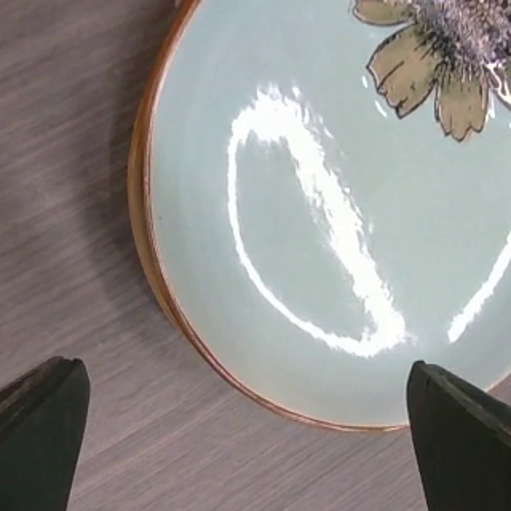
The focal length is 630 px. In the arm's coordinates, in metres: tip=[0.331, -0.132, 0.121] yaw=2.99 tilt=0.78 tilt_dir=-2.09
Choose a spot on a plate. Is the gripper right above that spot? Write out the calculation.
Plate: at (366, 141)
Where the gripper would land: (177, 315)
Error right in the picture ≈ 0.078 m
Error up in the picture ≈ 0.061 m
Picture right, in the arm's axes = (cos(yaw), sin(yaw)) = (cos(2.99), sin(2.99)) = (-0.989, 0.151)
Picture up, in the arm's axes = (-sin(yaw), cos(yaw)) = (-0.151, -0.989)
Move = error right × picture right + error up × picture up = 0.078 × (-0.989, 0.151) + 0.061 × (-0.151, -0.989) = (-0.086, -0.049) m
Goal = tip + move = (0.331, -0.132) + (-0.086, -0.049) = (0.245, -0.181) m
Length of the move = √((-0.086)² + (-0.049)²) = 0.099 m
Lined up (within 0.02 m)? 0.099 ≥ 0.02, so no
